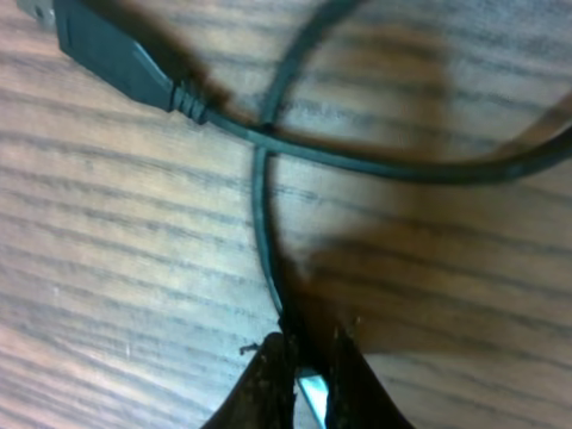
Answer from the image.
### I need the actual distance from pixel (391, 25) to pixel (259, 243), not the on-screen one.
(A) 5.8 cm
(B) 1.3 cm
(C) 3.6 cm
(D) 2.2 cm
A

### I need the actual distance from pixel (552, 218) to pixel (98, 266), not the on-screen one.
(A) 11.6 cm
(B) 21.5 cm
A

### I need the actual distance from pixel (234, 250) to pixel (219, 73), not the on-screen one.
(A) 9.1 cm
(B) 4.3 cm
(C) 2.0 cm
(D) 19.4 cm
B

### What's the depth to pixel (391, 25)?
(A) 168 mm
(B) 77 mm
B

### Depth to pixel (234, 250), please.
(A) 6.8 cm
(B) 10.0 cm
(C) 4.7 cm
B

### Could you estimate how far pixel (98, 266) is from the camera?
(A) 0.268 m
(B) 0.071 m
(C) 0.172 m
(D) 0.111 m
D

